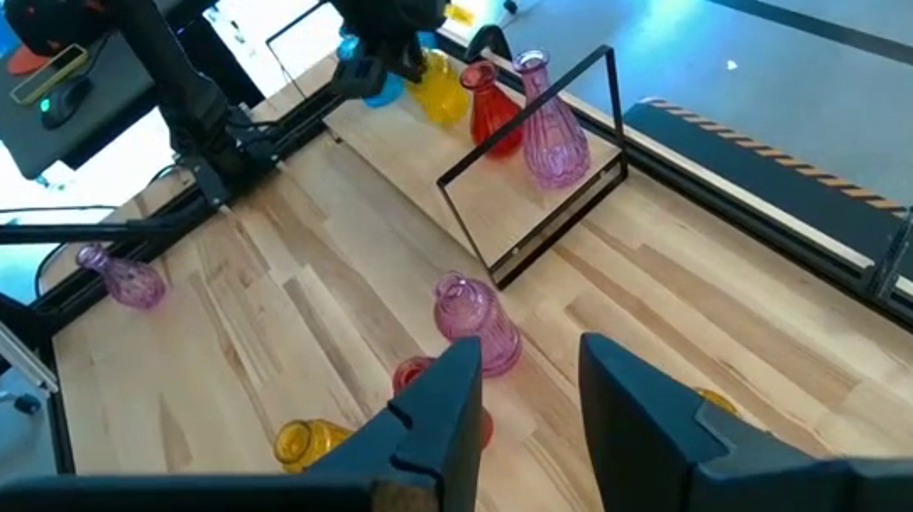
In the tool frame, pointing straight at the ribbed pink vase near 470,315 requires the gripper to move down.
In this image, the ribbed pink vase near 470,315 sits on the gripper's left.
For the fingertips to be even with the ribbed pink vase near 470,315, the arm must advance 33.5 cm.
